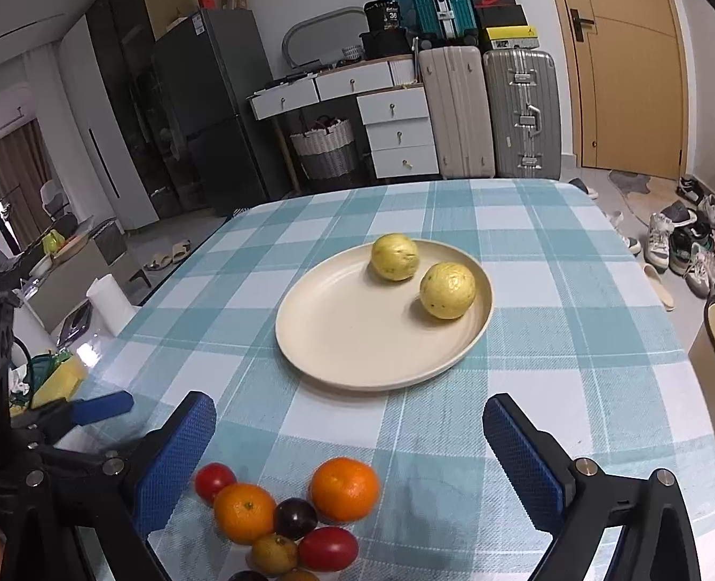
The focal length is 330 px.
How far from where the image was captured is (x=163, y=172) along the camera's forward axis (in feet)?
8.108

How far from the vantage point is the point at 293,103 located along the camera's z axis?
5.583 feet

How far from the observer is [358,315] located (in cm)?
33.9

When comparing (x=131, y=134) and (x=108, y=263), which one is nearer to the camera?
(x=108, y=263)

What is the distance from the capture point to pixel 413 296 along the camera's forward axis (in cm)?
34.2

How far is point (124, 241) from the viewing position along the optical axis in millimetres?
1579

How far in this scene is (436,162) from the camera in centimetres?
174.7

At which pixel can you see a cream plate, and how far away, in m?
[334, 333], 0.325 m

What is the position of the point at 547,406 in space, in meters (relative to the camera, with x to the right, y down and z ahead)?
(0.148, 0.088, 0.212)

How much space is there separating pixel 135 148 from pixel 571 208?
3307mm

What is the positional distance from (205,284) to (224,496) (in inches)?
15.86

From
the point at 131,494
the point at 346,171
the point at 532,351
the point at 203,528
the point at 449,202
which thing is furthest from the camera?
the point at 346,171

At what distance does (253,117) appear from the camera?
1900mm

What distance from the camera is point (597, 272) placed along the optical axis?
312mm

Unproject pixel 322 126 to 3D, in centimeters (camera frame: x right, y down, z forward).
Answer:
(-21.7, -105.3, 190.3)

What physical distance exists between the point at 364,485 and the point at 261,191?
2206 mm

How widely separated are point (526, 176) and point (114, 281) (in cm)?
188.8

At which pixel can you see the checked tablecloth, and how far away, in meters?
(574, 312), 0.277 meters

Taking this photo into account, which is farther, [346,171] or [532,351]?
[346,171]
